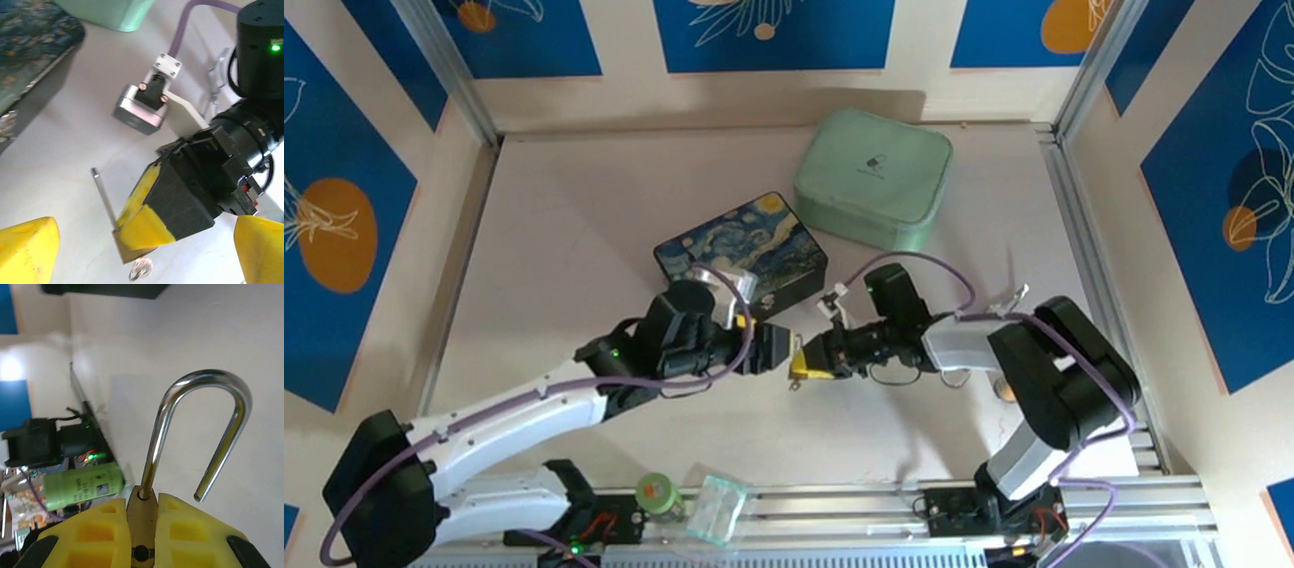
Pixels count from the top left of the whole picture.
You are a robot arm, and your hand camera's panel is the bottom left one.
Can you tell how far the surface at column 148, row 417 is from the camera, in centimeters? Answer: 22.8
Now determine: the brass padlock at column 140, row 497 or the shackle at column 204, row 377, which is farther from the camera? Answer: brass padlock
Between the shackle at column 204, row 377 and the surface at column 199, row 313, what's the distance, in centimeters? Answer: 9.6
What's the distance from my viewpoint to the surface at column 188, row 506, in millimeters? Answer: 82
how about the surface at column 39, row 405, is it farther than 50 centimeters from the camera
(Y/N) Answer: Y.
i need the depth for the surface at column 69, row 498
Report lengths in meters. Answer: 0.311
